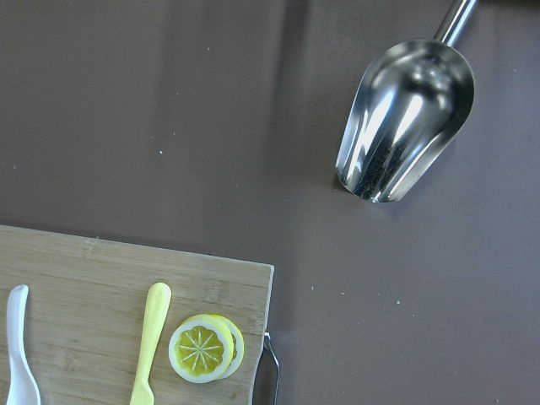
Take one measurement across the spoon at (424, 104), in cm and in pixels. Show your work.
Real size ≈ 9.8 cm
Endpoints: (371, 62), (457, 131)
Apparent size = √((457 − 371)² + (131 − 62)²) = 110 px
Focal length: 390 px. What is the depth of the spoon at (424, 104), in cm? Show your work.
Depth = focal length × real size ÷ apparent size = 390 × 9.8 ÷ 110 = 34.7 cm
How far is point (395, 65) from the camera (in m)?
0.350
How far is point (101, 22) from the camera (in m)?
0.425
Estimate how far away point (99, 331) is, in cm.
38.2
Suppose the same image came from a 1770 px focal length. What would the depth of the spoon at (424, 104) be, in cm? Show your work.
Depth = focal length × real size ÷ apparent size = 1770 × 9.8 ÷ 110 = 157.7 cm
